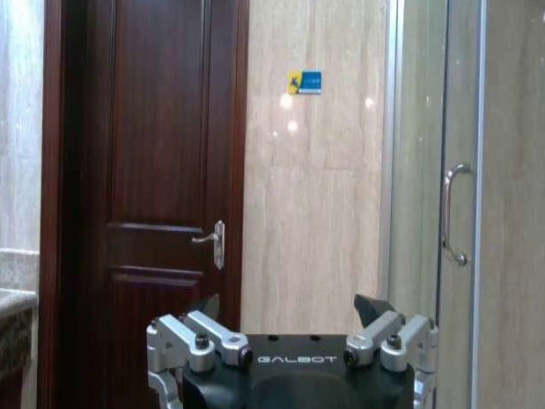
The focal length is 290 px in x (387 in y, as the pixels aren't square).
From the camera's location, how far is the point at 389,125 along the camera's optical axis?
3.323 feet

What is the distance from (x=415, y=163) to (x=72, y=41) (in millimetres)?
1395

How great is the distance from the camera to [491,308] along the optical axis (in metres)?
0.971

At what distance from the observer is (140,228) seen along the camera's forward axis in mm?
1222

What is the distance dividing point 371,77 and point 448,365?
0.742 metres

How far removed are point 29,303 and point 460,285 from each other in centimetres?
144.4

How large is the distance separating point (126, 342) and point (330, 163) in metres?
1.031

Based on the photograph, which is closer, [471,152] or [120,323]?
[471,152]

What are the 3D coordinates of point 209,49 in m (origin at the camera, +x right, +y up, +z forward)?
(-0.265, 0.484, 1.195)

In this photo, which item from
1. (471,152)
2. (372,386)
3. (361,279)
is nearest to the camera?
(372,386)

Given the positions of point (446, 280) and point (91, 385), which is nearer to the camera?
point (446, 280)

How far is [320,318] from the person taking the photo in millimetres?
1056

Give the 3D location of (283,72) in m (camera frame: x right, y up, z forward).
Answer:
(0.042, 0.369, 1.071)

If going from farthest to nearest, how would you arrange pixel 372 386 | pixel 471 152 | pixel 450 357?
pixel 450 357 > pixel 471 152 > pixel 372 386

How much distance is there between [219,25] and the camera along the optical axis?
1192 mm

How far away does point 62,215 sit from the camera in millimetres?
1158

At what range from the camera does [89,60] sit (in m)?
1.241

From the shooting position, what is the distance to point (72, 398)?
1.229m

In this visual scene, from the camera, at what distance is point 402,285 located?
1010 millimetres

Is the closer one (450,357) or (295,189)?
(450,357)

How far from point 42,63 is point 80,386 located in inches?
40.80

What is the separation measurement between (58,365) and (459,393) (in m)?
1.409

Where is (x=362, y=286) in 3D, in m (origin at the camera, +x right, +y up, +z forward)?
(0.328, -0.223, 1.042)
